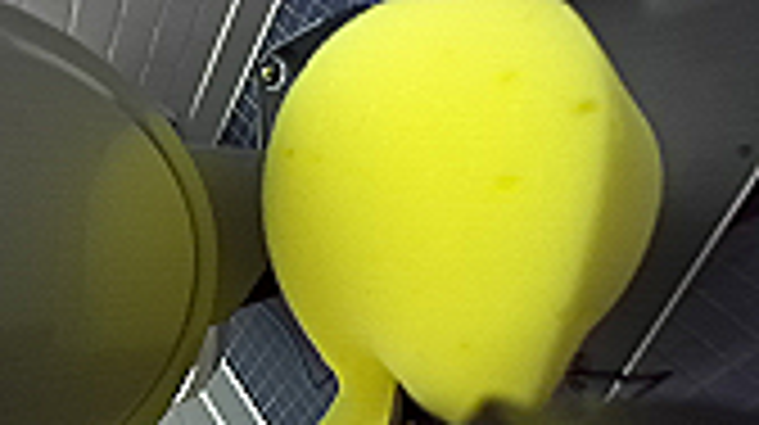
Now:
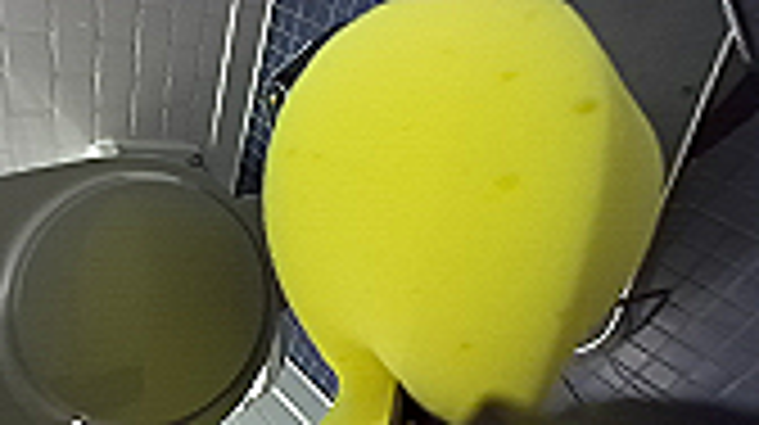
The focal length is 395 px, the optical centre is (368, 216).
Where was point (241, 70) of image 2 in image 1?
[241, 43]
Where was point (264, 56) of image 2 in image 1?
[268, 33]
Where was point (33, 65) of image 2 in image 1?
out of view
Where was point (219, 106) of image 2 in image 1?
[208, 75]
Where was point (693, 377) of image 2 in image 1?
out of view
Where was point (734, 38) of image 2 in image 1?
out of view
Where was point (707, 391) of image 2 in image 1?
out of view
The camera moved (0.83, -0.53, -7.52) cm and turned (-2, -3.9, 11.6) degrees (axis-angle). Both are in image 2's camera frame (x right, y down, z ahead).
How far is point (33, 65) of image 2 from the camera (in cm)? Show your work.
Match in image 1: out of view, so can't triangulate
Estimated depth ~ 75.1 cm
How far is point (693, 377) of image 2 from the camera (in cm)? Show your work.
Match in image 1: out of view, so can't triangulate
Estimated depth ~ 68.6 cm
